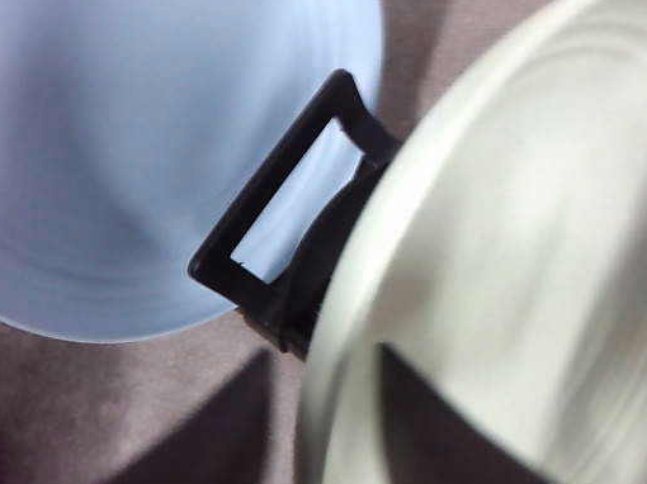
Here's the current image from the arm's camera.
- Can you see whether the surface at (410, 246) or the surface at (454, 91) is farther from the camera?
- the surface at (410, 246)
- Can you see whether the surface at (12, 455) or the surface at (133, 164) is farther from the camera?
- the surface at (12, 455)
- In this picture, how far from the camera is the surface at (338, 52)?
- ~255 millimeters
